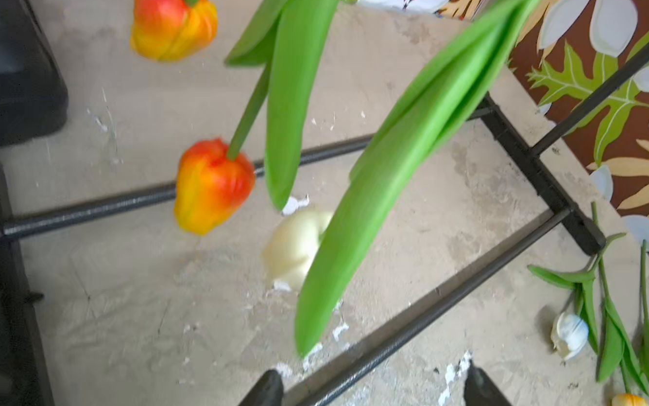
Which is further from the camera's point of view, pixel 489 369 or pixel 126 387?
pixel 489 369

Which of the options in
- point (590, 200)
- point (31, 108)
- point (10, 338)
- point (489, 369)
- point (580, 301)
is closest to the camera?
point (10, 338)

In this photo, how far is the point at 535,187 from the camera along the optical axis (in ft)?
1.482

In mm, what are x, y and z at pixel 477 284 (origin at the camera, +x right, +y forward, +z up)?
(160, 318, -80)

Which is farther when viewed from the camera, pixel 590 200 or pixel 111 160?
pixel 590 200

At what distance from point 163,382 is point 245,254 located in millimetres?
97

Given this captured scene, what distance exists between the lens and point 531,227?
0.409 m

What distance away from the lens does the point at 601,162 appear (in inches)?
22.11

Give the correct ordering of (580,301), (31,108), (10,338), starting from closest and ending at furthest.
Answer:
1. (10,338)
2. (31,108)
3. (580,301)

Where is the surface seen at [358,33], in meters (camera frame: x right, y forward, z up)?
(0.057, 0.512, 0.250)

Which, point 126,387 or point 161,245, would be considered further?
point 161,245

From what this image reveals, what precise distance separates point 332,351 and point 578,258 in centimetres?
37.5

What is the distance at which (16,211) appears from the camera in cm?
26.4

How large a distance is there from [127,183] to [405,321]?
261mm

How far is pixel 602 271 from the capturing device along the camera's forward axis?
401mm

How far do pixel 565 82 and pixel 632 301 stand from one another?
0.418 metres

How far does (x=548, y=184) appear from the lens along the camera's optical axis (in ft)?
1.430

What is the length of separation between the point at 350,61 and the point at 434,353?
0.372 meters

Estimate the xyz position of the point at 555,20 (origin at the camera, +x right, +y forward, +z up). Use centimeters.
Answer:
(46.9, 59.2, 34.7)

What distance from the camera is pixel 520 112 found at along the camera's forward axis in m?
0.552

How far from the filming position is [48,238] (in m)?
0.260

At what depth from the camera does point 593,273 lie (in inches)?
15.07
